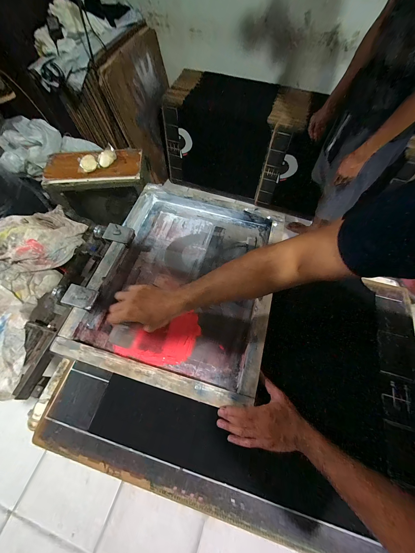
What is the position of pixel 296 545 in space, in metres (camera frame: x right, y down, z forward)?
(0.157, 0.476, 0.390)

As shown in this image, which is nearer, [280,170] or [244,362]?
[244,362]

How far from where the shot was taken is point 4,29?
0.95 meters

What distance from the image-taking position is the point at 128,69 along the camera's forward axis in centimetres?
124.3

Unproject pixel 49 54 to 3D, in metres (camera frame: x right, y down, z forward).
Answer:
(-0.752, -1.063, 1.055)

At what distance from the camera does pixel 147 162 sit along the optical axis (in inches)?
53.61

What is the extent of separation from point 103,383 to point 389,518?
1.705 ft

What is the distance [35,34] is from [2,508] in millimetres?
2137

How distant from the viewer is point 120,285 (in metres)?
0.61

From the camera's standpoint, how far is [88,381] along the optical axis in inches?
19.98

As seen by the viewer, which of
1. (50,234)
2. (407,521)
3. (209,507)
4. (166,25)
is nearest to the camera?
(407,521)

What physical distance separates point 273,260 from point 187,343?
315 millimetres

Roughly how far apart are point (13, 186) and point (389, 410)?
1.66 meters

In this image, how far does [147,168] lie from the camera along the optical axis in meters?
1.42

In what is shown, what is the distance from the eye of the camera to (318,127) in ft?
3.57

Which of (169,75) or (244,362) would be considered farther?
(169,75)

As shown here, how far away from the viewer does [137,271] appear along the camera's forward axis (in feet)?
2.08

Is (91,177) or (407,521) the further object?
(91,177)

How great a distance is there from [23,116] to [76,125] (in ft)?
0.90

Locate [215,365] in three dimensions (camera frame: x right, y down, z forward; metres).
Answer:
(0.020, 0.210, 0.522)

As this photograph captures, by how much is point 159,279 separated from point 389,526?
1.919 feet

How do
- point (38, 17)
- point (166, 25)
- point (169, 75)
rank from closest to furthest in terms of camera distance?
point (38, 17) < point (166, 25) < point (169, 75)

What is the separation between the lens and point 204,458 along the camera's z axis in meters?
0.45
